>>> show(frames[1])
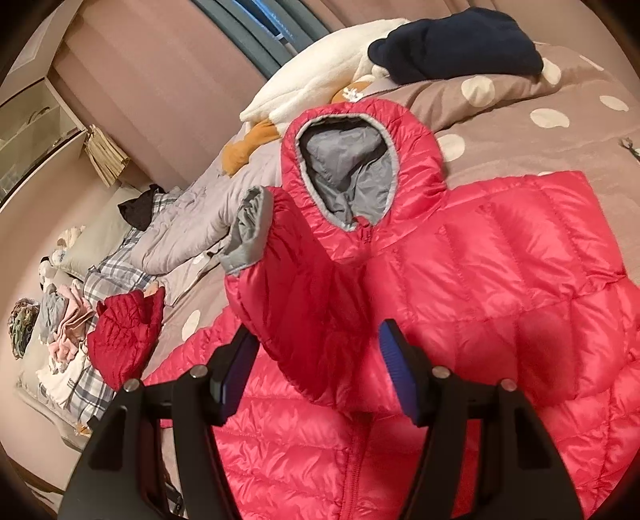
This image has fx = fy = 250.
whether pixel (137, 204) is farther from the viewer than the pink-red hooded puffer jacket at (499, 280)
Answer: Yep
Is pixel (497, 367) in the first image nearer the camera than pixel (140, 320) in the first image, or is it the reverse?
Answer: pixel (497, 367) in the first image
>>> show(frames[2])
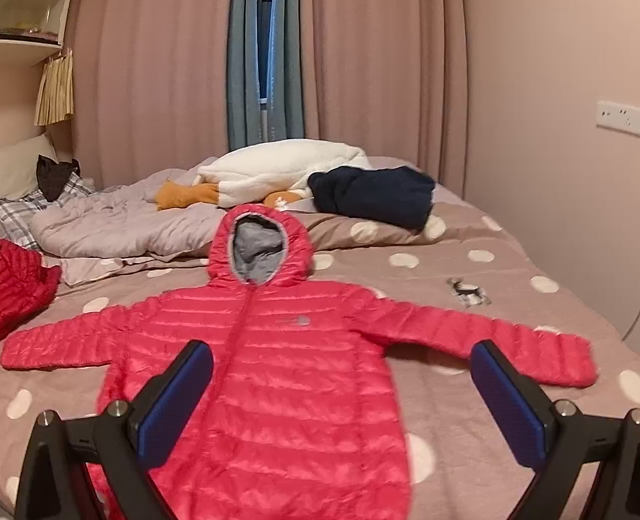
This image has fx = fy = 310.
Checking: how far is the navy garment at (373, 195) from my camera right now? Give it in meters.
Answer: 0.728
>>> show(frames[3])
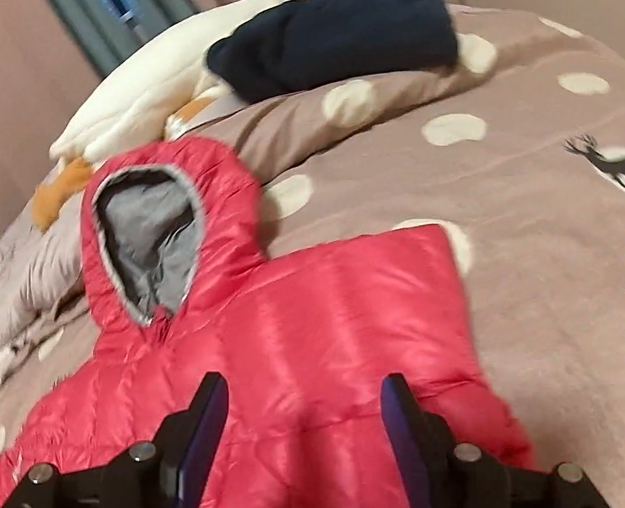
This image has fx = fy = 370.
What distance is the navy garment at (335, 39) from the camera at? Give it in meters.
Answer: 0.378
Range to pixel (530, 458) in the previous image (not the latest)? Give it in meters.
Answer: 0.057
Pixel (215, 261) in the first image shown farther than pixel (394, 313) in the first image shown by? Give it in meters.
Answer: 0.330
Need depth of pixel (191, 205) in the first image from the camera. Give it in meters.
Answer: 0.833
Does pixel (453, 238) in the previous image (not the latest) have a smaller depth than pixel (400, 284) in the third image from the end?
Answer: Nope
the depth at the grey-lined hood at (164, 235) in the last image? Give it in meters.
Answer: 0.335
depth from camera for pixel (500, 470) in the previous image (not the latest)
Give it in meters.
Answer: 0.218
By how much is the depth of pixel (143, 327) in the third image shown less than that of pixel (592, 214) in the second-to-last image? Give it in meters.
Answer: 0.399
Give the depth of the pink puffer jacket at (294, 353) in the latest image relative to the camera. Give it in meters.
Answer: 0.170
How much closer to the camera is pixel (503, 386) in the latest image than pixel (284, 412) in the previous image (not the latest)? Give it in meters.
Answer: 0.142
